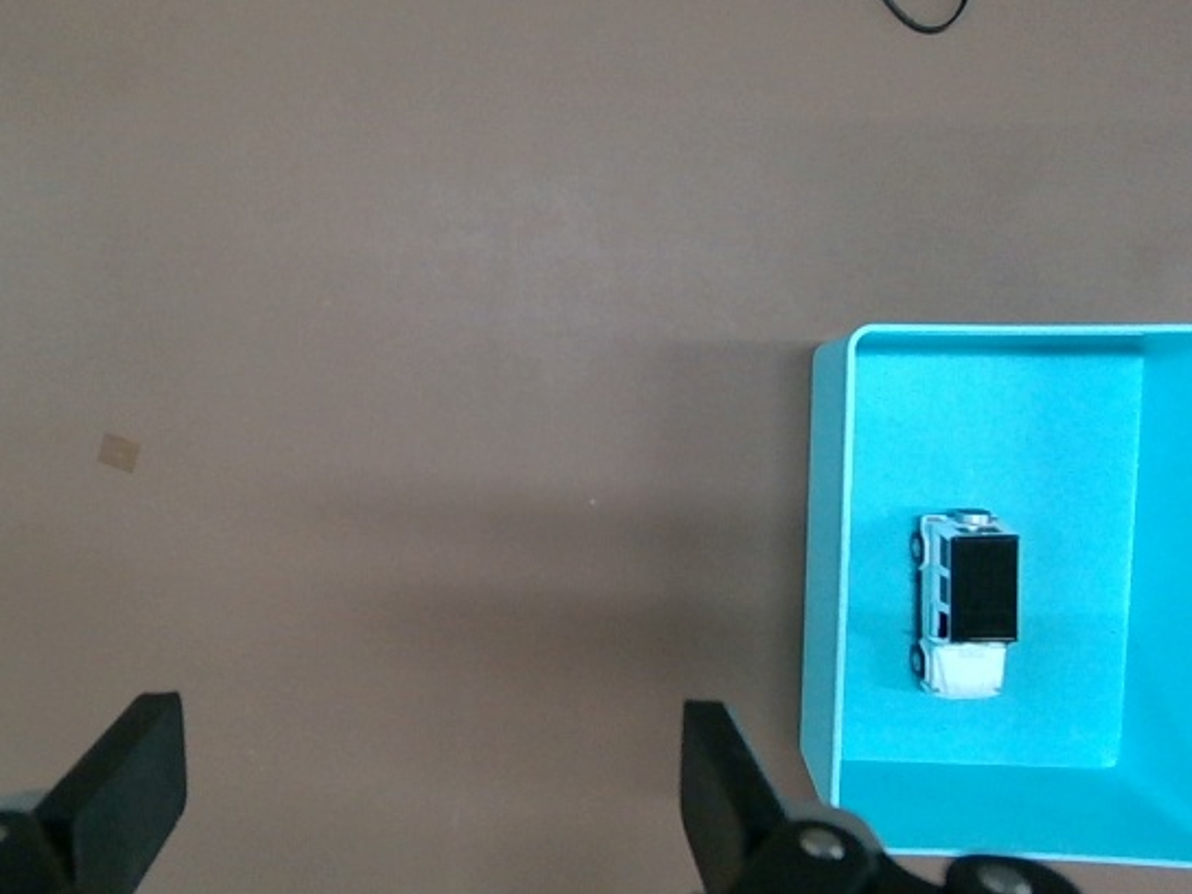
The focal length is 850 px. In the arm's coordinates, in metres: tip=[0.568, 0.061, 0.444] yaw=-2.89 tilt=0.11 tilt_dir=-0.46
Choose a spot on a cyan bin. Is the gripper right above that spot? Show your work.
Cyan bin: pixel (824, 544)
Spot straight below the gripper: (529, 470)
Offset right in the image ~ 0.192 m
Offset up in the image ~ -0.042 m
Image right, in the arm's axes = (cos(yaw), sin(yaw)) = (cos(-2.89), sin(-2.89)) = (-0.969, -0.249)
Image up, in the arm's axes = (-sin(yaw), cos(yaw)) = (0.249, -0.969)
Move = offset right * image right + offset up * image up = 0.192 * (-0.969, -0.249) + (-0.042) * (0.249, -0.969) = (-0.197, -0.007) m
New position = tip + move = (0.568, 0.061) + (-0.197, -0.007) = (0.371, 0.054) m
Length of the move = sqrt((-0.197)**2 + (-0.007)**2) = 0.197 m
Lined up (within 0.02 m)? 0.197 >= 0.02, so no
